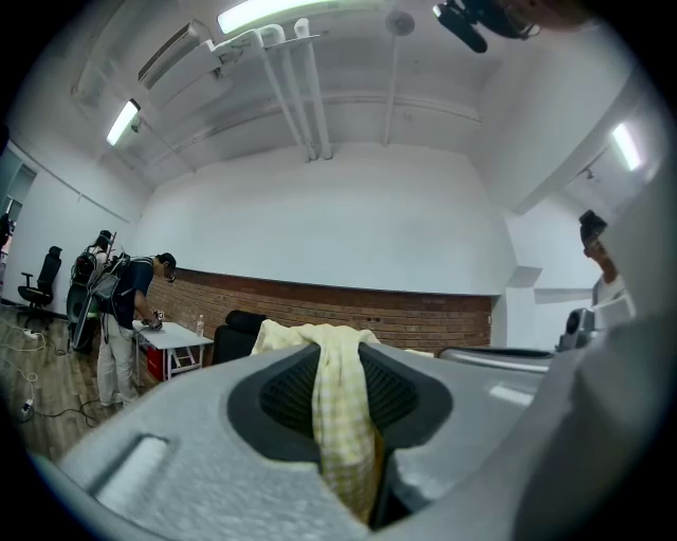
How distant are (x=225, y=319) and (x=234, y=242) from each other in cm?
75.4

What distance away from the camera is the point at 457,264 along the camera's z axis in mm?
1155

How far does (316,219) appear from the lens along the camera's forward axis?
137.8cm

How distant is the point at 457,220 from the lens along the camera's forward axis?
1250 millimetres

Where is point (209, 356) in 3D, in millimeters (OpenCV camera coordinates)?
(-1310, 898, 1236)

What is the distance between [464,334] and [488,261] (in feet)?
2.24

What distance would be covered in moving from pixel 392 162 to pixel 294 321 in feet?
6.12

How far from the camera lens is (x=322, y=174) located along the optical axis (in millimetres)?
1506

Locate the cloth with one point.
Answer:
[344,423]

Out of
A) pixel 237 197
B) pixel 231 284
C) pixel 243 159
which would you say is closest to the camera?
pixel 231 284

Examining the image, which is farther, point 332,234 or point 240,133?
point 240,133

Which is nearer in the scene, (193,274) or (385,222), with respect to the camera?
(385,222)

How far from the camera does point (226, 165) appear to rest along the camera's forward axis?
177.7cm

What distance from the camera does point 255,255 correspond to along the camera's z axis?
4.470 ft

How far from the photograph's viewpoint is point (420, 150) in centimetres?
150.5

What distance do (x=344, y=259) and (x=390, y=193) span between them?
773 millimetres

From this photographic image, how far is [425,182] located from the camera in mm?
1378

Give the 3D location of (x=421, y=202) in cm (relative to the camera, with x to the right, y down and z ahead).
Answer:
(76.6, -61.6, 132.4)
